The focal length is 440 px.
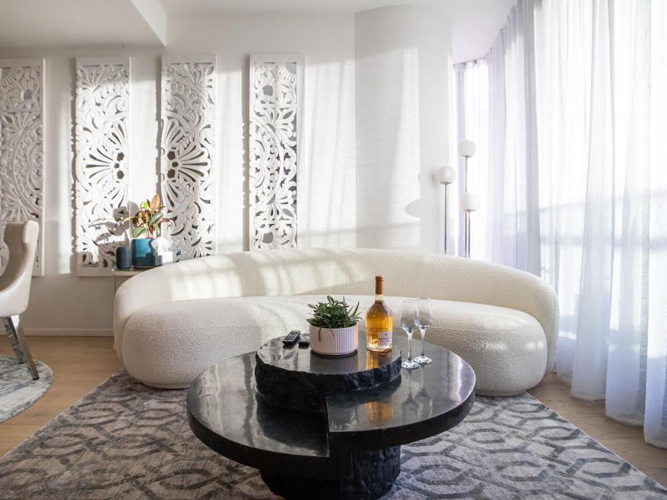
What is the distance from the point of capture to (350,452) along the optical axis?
108 centimetres

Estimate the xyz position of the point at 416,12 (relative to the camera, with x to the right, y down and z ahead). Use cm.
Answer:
(70, -202, 375)

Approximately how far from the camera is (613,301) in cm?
234

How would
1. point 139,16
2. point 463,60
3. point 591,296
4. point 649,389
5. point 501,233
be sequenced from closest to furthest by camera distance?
point 649,389
point 591,296
point 139,16
point 501,233
point 463,60

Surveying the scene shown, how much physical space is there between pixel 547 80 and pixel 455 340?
2005mm

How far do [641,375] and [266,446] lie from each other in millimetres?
1928

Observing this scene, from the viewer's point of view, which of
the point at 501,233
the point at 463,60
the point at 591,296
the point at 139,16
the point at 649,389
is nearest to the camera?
the point at 649,389

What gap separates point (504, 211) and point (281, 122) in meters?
2.08

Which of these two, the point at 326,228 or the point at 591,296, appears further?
the point at 326,228

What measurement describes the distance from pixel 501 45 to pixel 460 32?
398 mm

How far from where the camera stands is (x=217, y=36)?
12.5 ft

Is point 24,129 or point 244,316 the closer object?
point 244,316

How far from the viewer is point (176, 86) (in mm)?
3764

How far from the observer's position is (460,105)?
5.03m

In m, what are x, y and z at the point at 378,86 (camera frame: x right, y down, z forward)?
(0.38, -1.40, 3.76)

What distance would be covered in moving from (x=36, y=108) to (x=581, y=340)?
4520mm

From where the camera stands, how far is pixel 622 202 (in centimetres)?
226

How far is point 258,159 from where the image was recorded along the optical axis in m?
3.76

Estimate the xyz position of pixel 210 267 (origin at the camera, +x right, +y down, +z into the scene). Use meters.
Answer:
(-0.91, 0.13, 3.23)

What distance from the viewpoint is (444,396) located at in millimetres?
1335

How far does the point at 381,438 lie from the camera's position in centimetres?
110

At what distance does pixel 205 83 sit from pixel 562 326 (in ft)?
11.0

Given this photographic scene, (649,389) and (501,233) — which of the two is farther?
(501,233)
